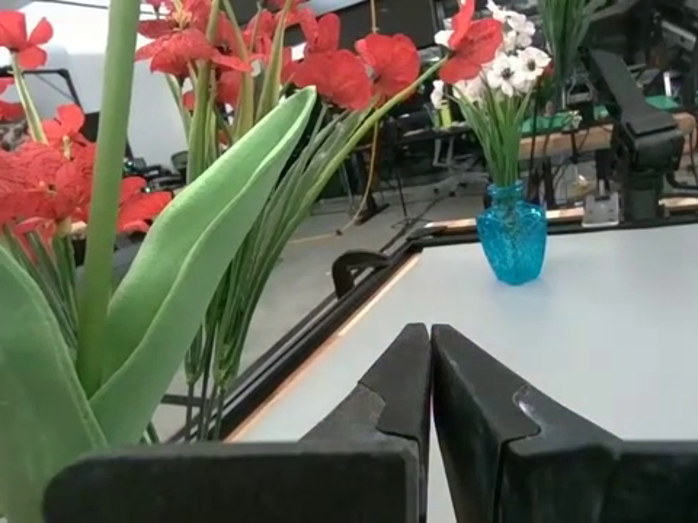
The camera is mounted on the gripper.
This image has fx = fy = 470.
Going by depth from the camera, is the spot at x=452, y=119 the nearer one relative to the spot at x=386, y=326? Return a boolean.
False
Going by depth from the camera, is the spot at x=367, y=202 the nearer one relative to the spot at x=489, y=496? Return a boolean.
False
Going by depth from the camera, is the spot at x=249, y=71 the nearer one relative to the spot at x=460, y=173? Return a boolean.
True
